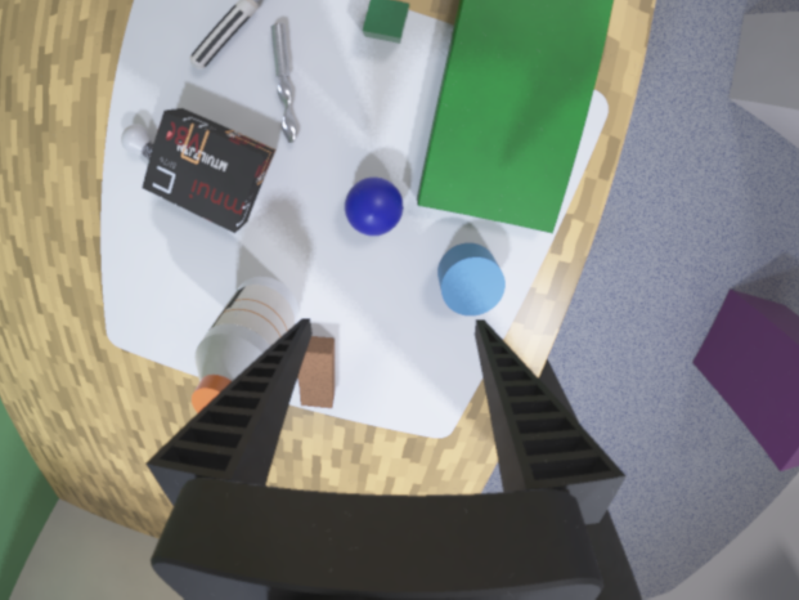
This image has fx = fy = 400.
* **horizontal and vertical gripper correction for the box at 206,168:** 12.8 cm to the left and 7.0 cm up
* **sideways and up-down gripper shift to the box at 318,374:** 6.9 cm to the left and 10.2 cm down
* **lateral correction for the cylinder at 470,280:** Right
